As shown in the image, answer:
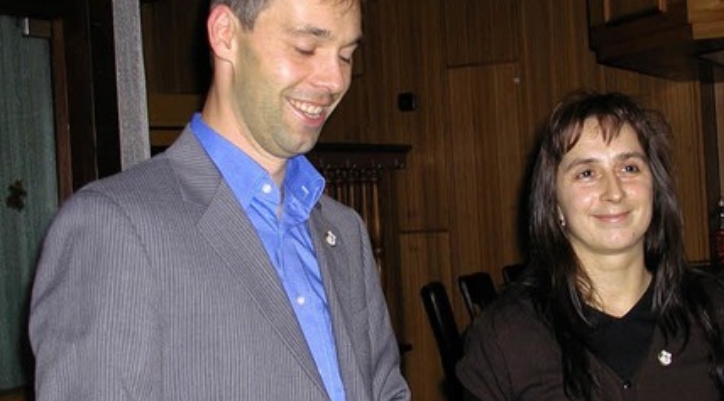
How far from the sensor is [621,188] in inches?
74.2

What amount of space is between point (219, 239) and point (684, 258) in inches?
40.8

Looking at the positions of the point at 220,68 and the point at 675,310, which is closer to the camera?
the point at 220,68

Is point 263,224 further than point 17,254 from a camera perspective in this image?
No

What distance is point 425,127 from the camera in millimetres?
6953

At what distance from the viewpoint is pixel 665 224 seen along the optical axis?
199cm

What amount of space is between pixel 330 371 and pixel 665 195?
2.92 ft

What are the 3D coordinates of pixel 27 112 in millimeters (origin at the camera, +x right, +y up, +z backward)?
(-829, 218, -2661)

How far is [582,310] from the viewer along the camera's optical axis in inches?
73.8

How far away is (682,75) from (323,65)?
15.3ft

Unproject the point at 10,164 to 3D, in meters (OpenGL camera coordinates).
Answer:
(-0.86, 0.09, -2.63)

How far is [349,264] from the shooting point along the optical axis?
158 cm

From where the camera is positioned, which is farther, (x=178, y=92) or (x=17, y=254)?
(x=178, y=92)

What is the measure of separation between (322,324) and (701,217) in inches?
197

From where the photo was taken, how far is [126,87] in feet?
8.95

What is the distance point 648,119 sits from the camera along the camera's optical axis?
1.96 meters

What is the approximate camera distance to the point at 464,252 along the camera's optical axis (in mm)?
6818

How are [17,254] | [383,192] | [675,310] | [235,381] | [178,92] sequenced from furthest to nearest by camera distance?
[178,92] > [383,192] > [17,254] > [675,310] > [235,381]

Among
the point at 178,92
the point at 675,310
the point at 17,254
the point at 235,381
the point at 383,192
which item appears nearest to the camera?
the point at 235,381

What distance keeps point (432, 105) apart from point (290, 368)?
5.71 metres

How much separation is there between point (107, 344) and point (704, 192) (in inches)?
212

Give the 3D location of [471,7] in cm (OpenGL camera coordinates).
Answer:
(71, 126, -682)

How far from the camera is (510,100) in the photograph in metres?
6.70
